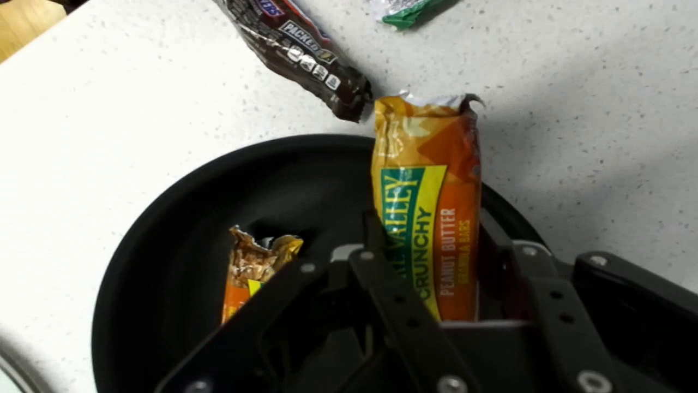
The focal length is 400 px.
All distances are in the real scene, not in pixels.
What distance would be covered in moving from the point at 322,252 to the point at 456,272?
13.8cm

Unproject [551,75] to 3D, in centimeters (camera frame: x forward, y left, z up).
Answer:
(24.6, -12.3, 7.2)

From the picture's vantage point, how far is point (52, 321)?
0.966ft

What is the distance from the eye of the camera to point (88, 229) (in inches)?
10.95

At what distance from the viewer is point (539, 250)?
0.409 ft

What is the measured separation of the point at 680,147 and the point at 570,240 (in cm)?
8.8

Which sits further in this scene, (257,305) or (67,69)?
(67,69)

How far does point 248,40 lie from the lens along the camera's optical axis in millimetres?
225

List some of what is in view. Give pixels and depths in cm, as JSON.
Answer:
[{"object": "peanut butter granola bar", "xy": [427, 202], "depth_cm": 14.4}]

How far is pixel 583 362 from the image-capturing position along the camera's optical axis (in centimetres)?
7.3

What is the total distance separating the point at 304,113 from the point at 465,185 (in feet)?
0.467

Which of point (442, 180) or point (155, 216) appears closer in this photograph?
point (442, 180)

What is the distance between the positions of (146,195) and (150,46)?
0.097m

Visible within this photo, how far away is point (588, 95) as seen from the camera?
24.8cm

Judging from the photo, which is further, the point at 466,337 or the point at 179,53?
the point at 179,53

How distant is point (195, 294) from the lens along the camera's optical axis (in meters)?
0.275

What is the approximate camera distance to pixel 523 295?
10.3cm

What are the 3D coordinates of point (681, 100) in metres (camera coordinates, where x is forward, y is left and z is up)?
(0.246, -0.204, 0.057)
